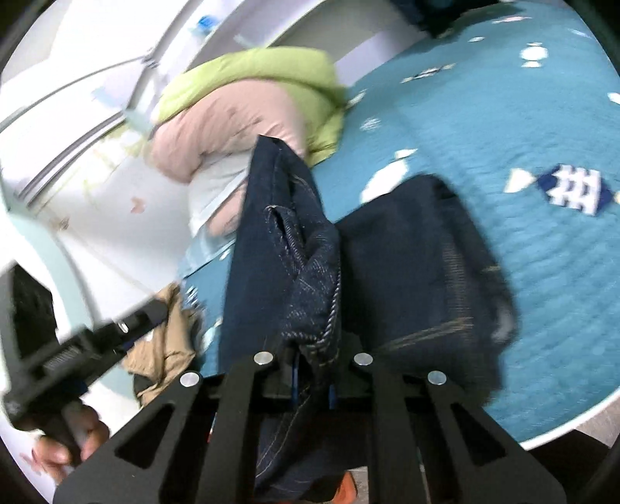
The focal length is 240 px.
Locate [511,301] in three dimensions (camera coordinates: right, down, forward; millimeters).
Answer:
(147, 35, 125)

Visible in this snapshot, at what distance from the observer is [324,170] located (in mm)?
551

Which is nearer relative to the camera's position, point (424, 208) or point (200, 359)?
point (424, 208)

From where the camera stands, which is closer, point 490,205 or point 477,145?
point 490,205

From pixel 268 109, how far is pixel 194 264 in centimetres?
65.3

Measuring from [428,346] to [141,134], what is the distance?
57.90 inches

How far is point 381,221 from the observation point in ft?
0.828

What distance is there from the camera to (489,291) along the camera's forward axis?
0.466 feet

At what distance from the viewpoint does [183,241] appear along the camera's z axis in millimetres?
975

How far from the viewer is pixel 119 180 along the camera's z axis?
2.596 feet

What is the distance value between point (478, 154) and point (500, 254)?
0.503 feet

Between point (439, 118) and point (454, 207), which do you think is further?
point (439, 118)

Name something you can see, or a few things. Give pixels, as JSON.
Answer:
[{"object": "teal bed", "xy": [504, 128]}]

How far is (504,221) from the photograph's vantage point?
0.580ft

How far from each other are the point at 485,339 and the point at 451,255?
0.261ft

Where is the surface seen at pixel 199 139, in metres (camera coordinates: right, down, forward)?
(-0.307, -0.316, 0.559)

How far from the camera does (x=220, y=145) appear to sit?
567mm

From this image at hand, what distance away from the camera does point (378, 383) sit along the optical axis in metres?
0.062
